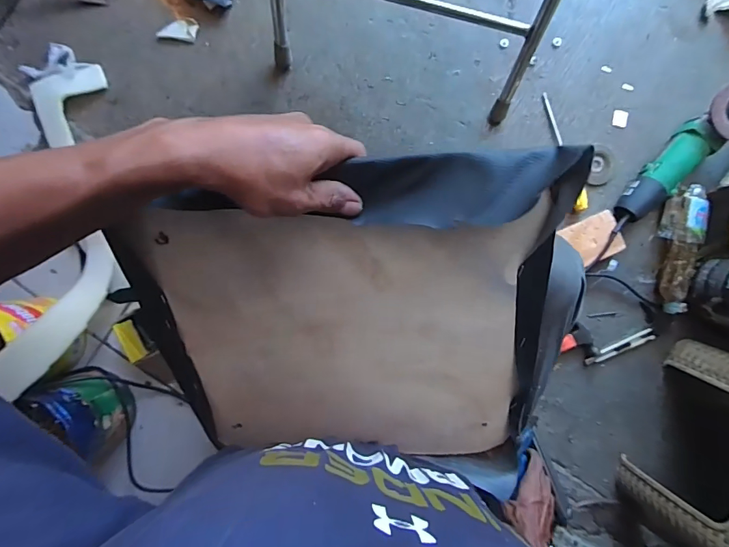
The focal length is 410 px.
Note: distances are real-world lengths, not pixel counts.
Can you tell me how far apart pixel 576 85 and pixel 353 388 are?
67.4 centimetres

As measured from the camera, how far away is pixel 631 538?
0.772 meters

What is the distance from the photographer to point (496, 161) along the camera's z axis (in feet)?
0.995

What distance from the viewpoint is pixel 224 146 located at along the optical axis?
0.250 metres

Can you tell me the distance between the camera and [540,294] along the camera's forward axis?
0.367m

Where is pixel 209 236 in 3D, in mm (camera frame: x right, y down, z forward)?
(-129, -31, 349)

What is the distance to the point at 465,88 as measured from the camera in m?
0.741

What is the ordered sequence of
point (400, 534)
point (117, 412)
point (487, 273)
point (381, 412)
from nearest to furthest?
point (400, 534) < point (487, 273) < point (381, 412) < point (117, 412)

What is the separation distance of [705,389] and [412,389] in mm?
685

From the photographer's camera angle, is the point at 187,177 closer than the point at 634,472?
Yes

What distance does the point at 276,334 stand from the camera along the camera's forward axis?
40.7cm

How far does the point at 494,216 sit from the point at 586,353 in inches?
22.80

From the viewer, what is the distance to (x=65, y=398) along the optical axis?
641 millimetres

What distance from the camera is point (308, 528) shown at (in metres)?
0.232

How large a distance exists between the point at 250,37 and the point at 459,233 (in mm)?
637

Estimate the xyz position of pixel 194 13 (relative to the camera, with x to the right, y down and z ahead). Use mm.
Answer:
(-305, -469, 749)

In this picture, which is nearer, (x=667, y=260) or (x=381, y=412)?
(x=381, y=412)

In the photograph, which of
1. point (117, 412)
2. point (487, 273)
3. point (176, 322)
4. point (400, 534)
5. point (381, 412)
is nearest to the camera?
point (400, 534)

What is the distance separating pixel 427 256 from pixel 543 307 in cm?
12.3

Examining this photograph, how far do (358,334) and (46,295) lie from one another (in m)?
0.660

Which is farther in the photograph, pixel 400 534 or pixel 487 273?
pixel 487 273

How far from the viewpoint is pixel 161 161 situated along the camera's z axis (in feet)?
0.776

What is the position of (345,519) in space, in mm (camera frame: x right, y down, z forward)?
(-11, 150, 249)
